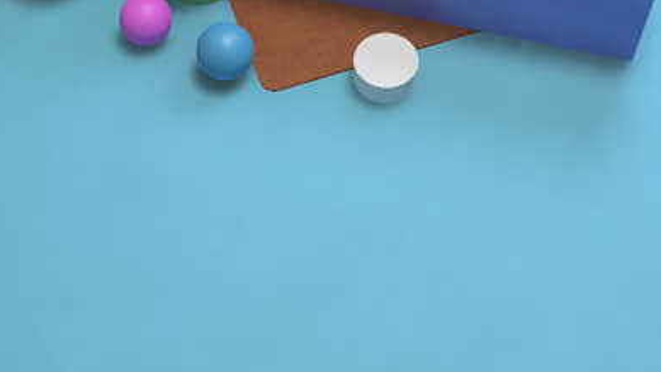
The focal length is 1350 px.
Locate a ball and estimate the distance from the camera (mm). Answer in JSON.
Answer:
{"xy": [225, 51], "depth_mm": 963}

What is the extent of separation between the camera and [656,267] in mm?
932

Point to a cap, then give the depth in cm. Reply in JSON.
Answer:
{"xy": [384, 68], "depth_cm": 97.6}

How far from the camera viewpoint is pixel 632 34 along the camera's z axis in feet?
3.208

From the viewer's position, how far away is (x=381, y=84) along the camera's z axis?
970 mm

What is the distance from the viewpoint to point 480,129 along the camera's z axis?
3.219 feet
